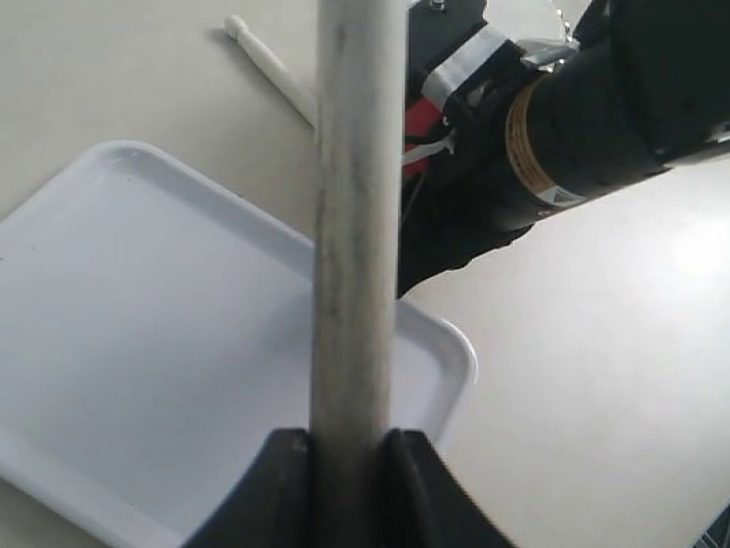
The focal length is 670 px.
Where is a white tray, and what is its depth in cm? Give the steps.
Position in the image: (110, 350)
Endpoints: (26, 490), (219, 186)
Span in the image = sqrt((219 - 26)**2 + (490 - 186)**2) = 360 px
Actual span ~ 19.5 cm
Distance from the camera = focal length * actual span / span in the image = 670 * 19.5 / 360 = 36.3 cm
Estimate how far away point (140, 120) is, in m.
0.43
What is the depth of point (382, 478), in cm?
10.9
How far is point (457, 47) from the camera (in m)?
0.31
